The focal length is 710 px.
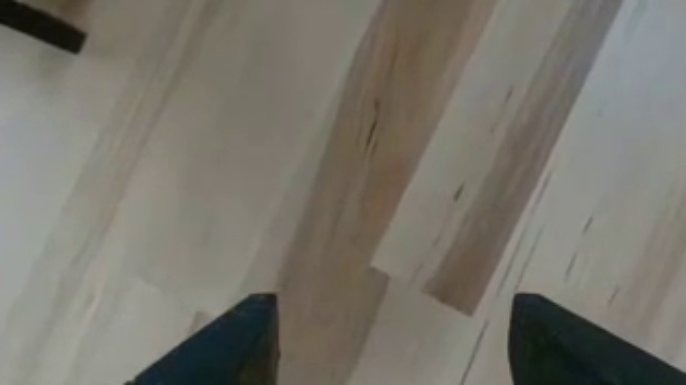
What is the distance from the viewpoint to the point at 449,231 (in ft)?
0.89

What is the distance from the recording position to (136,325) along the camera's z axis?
11.47 inches

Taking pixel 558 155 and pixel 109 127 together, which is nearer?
pixel 558 155

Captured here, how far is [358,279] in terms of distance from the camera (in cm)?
27.7

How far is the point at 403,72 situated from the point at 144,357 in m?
0.16

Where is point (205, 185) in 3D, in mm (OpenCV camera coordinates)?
(-57, -3, 294)

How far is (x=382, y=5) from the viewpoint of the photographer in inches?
11.41

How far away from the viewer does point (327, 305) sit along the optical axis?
0.910ft

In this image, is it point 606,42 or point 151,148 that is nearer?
point 606,42

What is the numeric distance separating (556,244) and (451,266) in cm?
4.0

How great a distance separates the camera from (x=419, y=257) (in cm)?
27.3

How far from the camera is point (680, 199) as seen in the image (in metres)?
0.26

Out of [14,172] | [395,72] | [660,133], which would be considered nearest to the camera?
[660,133]

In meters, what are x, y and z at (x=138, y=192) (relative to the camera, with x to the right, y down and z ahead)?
(-0.087, 0.000, 0.299)

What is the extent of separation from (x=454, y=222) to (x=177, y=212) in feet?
0.37

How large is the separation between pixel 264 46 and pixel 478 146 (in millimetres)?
98

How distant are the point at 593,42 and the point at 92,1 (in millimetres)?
215

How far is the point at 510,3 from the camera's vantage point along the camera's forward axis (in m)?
0.28

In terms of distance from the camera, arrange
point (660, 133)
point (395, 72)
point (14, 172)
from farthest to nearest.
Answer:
point (14, 172) > point (395, 72) > point (660, 133)

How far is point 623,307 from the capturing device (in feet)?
0.84

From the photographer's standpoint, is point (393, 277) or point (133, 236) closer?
point (393, 277)

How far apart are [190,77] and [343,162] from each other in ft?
0.25

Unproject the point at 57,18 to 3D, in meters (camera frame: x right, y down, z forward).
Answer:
(-0.120, -0.073, 0.296)
